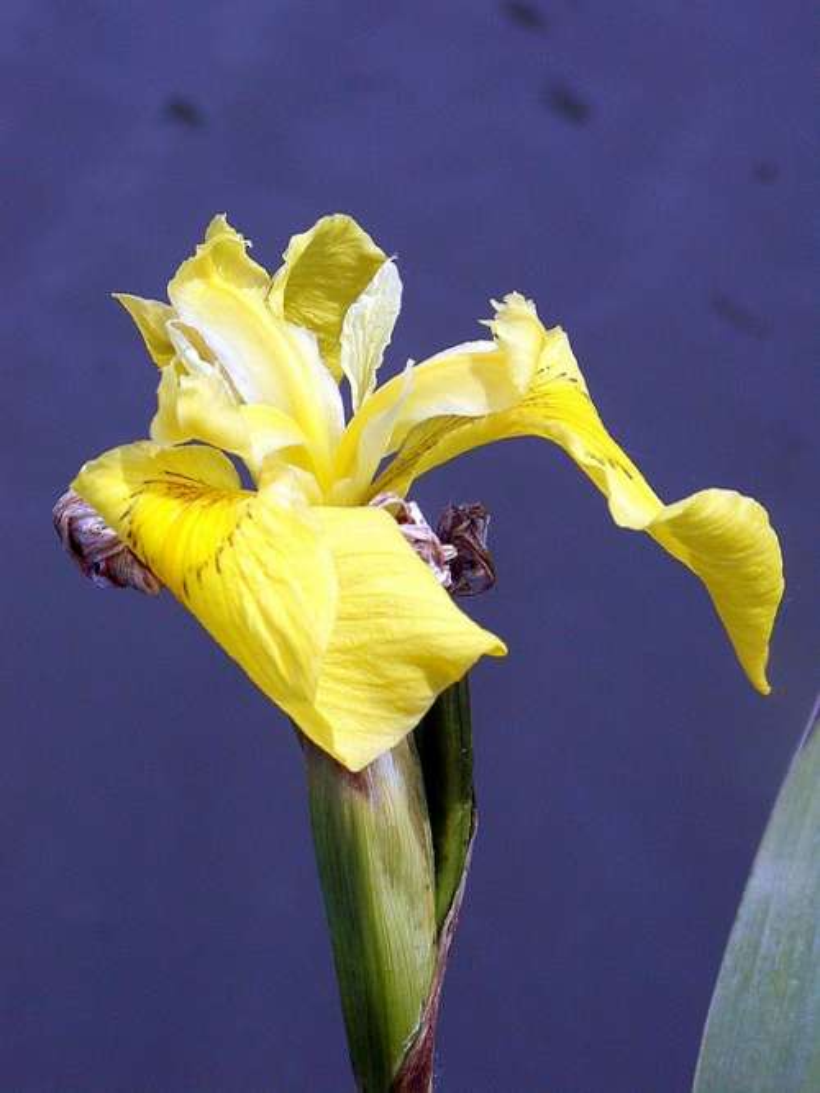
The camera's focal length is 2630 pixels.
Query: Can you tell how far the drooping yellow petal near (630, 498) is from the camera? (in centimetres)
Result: 31.6 centimetres
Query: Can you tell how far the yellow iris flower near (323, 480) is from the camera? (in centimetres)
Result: 34.5 centimetres
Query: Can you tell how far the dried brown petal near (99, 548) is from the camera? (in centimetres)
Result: 32.9 centimetres
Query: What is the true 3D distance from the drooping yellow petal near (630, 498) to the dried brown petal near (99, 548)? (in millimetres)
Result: 67 millimetres
